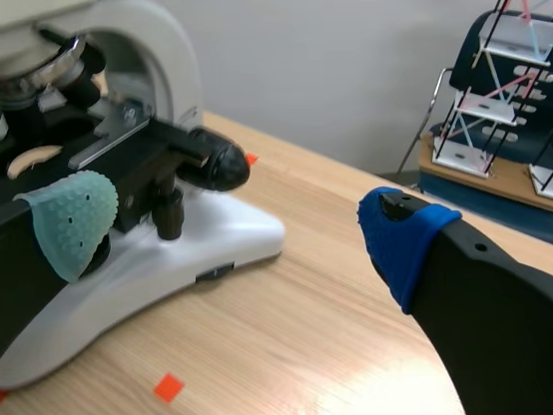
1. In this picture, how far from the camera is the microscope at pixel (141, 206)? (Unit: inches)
About 13.5 in
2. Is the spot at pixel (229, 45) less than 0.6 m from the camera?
Nope
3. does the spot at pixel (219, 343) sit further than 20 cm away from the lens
Yep
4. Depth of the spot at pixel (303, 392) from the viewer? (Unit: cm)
About 34.4 cm
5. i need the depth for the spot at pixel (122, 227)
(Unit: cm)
About 34.1 cm
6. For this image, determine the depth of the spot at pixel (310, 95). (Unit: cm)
About 136.9 cm
